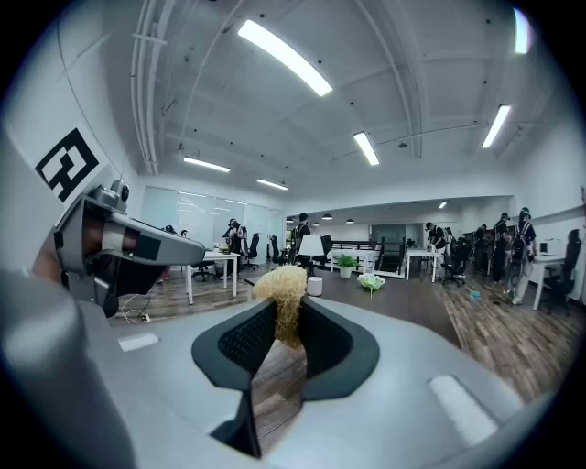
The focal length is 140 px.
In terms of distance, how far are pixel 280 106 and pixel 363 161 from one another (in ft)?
9.08

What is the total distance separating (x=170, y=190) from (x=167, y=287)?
9.315 feet

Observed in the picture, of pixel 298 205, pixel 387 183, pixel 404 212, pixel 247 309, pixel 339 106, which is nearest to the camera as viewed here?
pixel 247 309

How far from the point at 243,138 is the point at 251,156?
774mm

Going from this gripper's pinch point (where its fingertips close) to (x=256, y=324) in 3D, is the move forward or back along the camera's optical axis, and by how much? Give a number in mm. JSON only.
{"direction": "back", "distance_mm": 31}

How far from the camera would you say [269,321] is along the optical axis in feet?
0.30

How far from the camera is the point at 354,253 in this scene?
11.227 ft

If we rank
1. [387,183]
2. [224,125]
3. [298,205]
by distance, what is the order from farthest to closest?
[298,205] → [387,183] → [224,125]

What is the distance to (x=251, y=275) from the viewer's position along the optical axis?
3.66 m

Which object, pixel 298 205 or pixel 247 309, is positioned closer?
pixel 247 309

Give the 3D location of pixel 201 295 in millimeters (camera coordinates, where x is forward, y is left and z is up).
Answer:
(2066, 1565, -1143)

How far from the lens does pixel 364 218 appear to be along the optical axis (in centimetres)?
472.1

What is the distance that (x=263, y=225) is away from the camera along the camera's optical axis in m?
5.29

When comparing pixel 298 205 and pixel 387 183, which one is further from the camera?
pixel 298 205

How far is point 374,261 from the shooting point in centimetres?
365.3

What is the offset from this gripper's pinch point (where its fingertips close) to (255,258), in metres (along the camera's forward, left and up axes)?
(4.815, 1.271, -0.979)

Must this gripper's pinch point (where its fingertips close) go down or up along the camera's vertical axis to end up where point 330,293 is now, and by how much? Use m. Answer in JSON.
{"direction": "down", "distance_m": 0.321}

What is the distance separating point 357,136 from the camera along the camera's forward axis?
76.92 inches

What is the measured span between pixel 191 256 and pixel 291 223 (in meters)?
5.58

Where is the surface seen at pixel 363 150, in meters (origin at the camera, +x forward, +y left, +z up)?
(2.299, -1.418, 1.551)

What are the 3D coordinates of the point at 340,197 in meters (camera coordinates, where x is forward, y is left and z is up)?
(4.418, -1.639, 1.105)

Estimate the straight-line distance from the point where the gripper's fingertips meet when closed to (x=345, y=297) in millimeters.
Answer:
749

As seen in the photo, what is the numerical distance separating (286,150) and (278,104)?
156.9cm

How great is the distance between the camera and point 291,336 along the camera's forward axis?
95 millimetres

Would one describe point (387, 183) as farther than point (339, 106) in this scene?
Yes

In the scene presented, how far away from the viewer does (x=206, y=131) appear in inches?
109.01

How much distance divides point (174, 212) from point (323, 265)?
492.7cm
